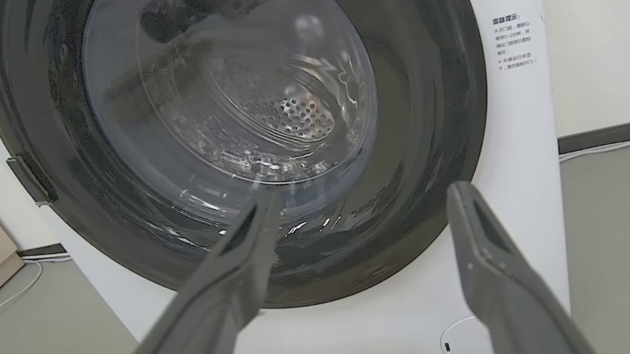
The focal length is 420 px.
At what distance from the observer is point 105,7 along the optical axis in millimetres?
383

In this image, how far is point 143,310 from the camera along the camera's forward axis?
57.9 cm

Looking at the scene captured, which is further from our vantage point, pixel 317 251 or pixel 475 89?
pixel 317 251

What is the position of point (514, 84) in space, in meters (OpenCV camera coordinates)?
(0.168, -0.077, 0.329)

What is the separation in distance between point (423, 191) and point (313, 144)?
5.09 inches

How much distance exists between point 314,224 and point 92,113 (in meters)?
0.258

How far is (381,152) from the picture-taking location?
1.260 ft

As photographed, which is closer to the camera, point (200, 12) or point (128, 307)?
point (200, 12)

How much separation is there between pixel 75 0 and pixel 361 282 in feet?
1.282

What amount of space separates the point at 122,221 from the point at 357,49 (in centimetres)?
31.7

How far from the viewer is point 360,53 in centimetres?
35.3

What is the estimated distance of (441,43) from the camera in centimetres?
30.2

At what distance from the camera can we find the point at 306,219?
0.445 metres

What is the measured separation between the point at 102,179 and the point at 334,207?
25.0 cm

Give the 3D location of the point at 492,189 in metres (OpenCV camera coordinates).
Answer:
(0.172, 0.013, 0.391)

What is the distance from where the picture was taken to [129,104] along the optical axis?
45.0cm

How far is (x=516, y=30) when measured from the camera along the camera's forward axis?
303mm

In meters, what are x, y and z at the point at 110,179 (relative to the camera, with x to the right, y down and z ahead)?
(-0.218, 0.001, 0.468)

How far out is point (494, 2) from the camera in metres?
0.292

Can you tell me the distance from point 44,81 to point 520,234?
497 millimetres
